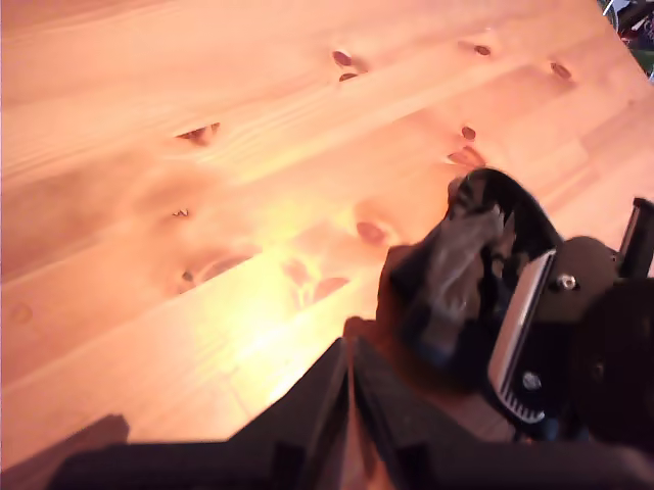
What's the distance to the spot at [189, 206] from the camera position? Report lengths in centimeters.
Estimated at 29.4 cm.
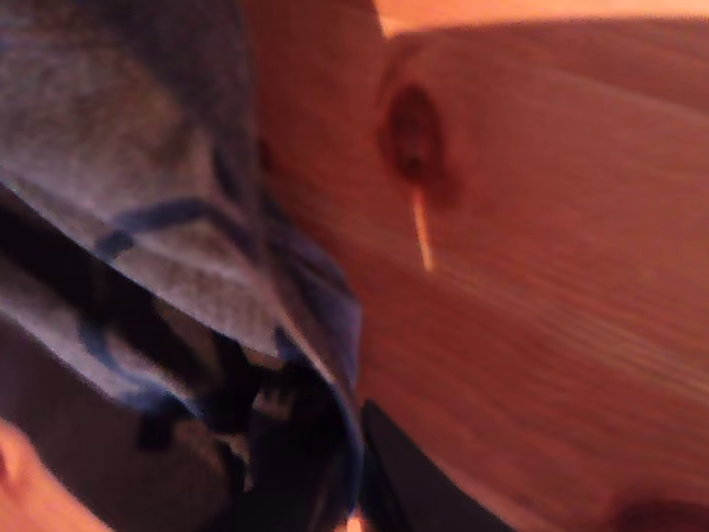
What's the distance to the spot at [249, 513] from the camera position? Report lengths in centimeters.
Estimated at 8.8 cm.
